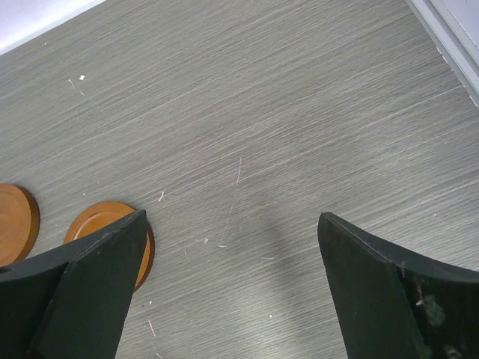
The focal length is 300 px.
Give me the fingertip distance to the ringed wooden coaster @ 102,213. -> 23.0 cm.
